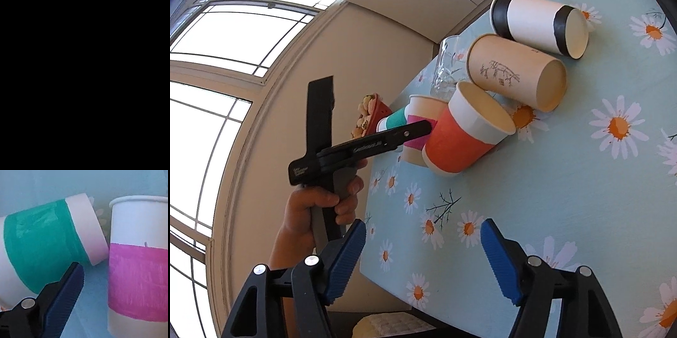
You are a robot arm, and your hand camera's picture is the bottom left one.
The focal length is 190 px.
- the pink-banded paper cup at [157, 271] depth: 99 mm.
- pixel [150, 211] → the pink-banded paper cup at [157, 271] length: 33 mm.
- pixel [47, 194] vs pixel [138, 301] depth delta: 90 mm.
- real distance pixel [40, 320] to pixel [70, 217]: 68 mm.
